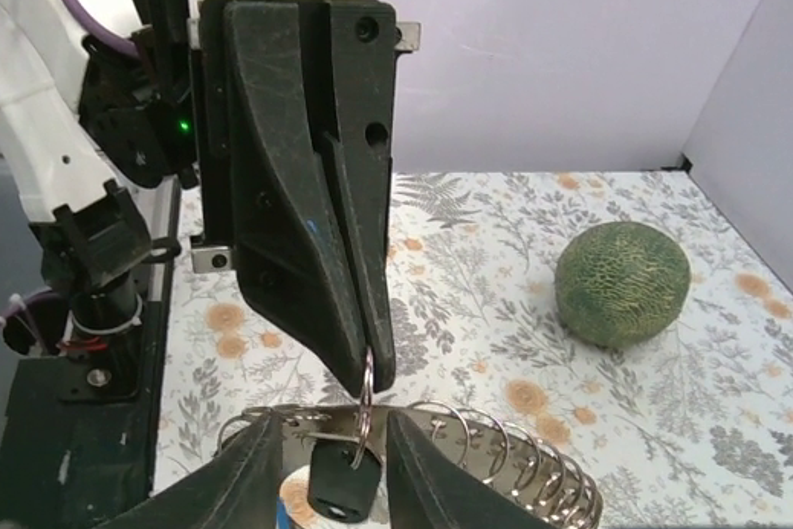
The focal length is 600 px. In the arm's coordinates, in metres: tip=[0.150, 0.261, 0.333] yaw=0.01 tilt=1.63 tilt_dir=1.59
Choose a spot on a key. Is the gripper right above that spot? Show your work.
Key: pixel (343, 493)
Where the gripper would land: (324, 499)
Error right in the image ≈ 0.006 m
Error up in the image ≈ 0.003 m
Image right, in the arm's axes = (cos(yaw), sin(yaw)) = (cos(0.01), sin(0.01)) = (1.000, 0.010)
Image up, in the arm's axes = (-sin(yaw), cos(yaw)) = (-0.010, 1.000)
Move = error right × image right + error up × image up = 0.006 × (1.000, 0.010) + 0.003 × (-0.010, 1.000) = (0.006, 0.003) m
Target = tip + move = (0.150, 0.261) + (0.006, 0.003) = (0.156, 0.264) m
Length of the move = √(0.006² + 0.003²) = 0.007 m
Lined up (within 0.02 m)? 0.007 < 0.02, so yes
